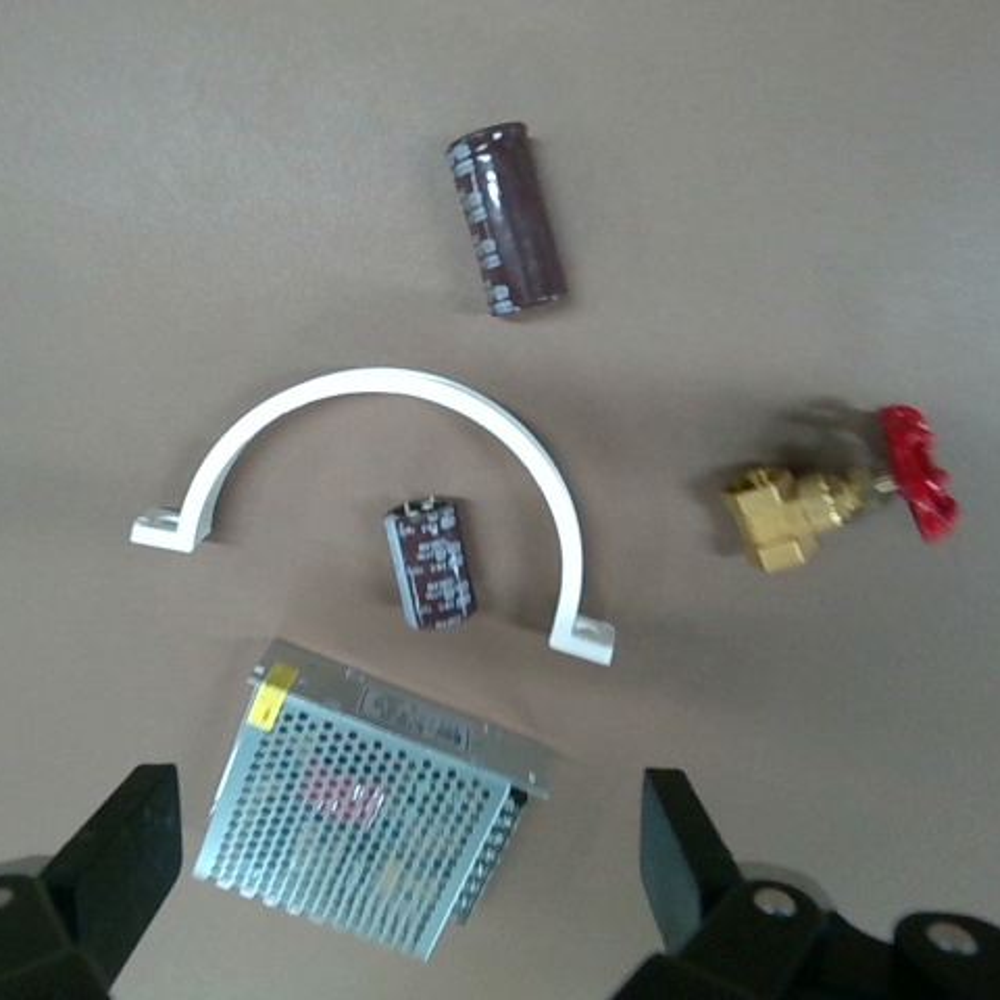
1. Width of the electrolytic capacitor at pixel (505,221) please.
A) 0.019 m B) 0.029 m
B
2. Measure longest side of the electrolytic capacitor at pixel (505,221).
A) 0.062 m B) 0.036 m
A
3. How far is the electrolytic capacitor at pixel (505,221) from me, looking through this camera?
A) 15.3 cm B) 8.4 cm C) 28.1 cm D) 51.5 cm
C
